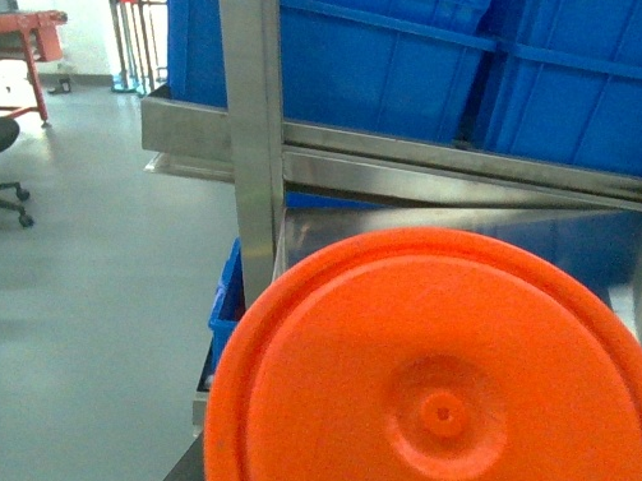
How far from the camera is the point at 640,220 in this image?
69.8cm

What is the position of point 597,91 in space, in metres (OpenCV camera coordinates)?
(0.392, -0.212, 0.728)

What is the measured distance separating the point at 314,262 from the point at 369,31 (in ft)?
2.43

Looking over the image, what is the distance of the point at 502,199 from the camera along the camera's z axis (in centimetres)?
72.9

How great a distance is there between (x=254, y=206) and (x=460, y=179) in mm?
286

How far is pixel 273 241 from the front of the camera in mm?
737

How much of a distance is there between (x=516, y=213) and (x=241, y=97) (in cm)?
39.4

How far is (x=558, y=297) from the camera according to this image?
6.5cm

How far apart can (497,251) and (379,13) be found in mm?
749

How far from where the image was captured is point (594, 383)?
61 mm

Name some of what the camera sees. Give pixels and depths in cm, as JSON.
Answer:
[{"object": "orange disc", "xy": [448, 406], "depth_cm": 6.4}]

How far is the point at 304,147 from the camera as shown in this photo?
74.5 centimetres

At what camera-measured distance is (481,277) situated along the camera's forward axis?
2.56 inches

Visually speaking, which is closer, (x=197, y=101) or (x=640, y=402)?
(x=640, y=402)

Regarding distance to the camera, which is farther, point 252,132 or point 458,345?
point 252,132

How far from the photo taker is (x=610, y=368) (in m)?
0.06

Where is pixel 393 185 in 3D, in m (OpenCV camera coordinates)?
(0.101, -0.076, 0.721)
